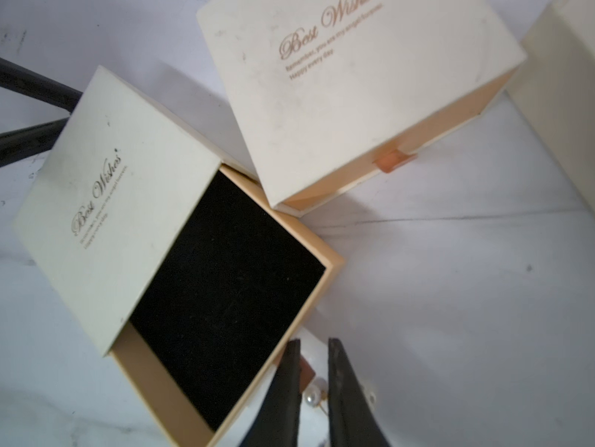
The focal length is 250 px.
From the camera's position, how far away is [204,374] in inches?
4.91

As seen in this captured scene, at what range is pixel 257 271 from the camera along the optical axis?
12.0 cm

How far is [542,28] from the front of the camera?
7.3cm

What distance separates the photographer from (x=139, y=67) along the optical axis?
0.170 m

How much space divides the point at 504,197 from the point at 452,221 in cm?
2.2

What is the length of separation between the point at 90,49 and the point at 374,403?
27.6cm

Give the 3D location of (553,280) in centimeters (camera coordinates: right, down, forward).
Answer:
(9.9, 2.1, 9.1)

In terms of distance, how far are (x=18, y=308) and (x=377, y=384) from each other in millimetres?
239

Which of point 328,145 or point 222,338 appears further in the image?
point 222,338

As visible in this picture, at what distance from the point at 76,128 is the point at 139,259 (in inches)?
2.93

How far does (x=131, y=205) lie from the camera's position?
115mm

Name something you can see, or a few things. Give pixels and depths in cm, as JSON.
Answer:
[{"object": "earrings", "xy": [317, 393], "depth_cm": 11.5}, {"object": "tan drawer", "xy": [272, 310], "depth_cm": 11.6}]

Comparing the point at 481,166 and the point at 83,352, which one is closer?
the point at 481,166

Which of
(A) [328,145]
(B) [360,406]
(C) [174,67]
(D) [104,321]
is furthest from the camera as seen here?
(C) [174,67]

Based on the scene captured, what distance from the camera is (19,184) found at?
0.653 feet

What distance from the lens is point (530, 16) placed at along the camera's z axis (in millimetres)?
101

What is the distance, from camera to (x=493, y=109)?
102mm

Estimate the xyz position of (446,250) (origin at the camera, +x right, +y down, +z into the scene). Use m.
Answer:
(0.064, 0.011, 0.104)
